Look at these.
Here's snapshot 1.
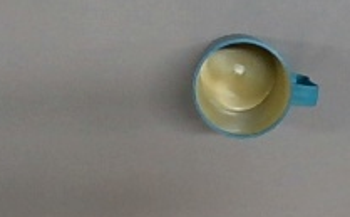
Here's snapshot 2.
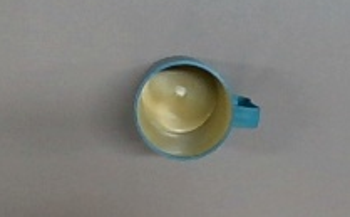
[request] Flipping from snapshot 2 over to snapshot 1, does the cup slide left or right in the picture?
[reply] right
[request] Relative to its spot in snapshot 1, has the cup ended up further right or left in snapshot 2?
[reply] left
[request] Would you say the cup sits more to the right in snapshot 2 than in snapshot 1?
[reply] no
